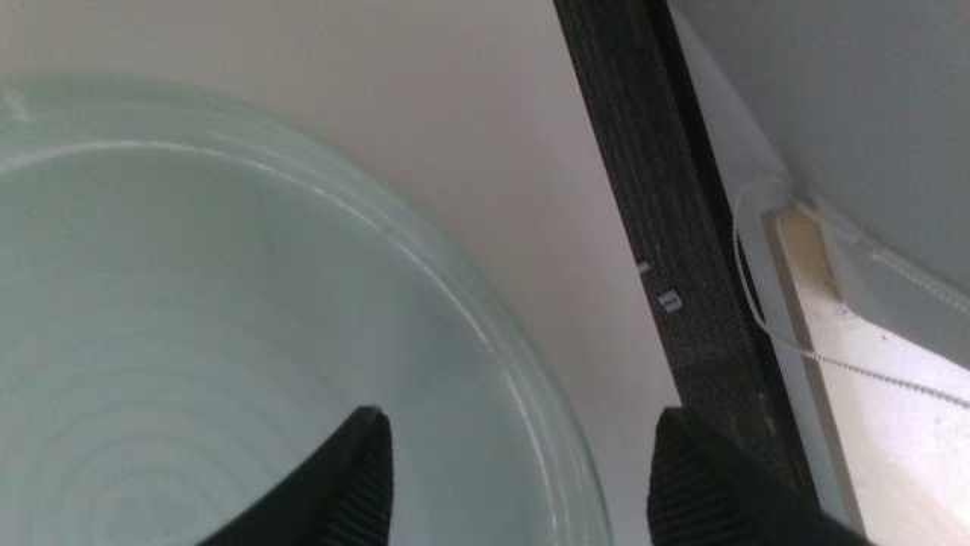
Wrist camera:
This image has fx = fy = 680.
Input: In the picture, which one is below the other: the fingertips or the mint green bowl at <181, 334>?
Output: the fingertips
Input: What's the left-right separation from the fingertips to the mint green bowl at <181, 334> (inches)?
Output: left 2.7 inches
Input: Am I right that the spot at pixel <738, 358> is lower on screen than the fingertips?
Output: no
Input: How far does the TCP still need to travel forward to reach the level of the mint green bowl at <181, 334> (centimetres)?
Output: about 2.9 centimetres
